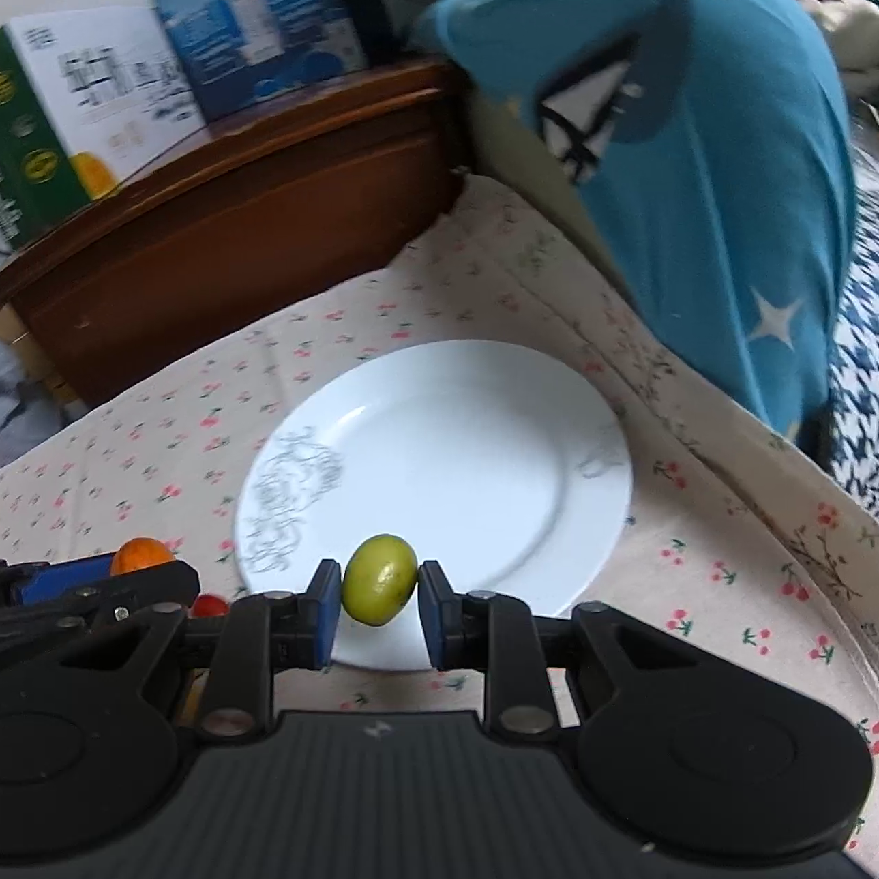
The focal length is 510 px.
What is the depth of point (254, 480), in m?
0.29
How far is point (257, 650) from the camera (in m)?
0.08
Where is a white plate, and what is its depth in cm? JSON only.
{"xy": [479, 451], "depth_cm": 26.1}
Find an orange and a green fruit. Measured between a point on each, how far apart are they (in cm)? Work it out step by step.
Orange: pixel (142, 553), depth ≈ 17.7 cm
Green fruit: pixel (381, 571), depth ≈ 14.2 cm
Gap in the image plane ≈ 9.0 cm
Depth gap = 17.7 - 14.2 = 3.5 cm
Total distance = √(gap in the image plane² + depth gap²) = √(9.0² + 3.5²) = 9.7 cm
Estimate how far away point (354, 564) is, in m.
0.15
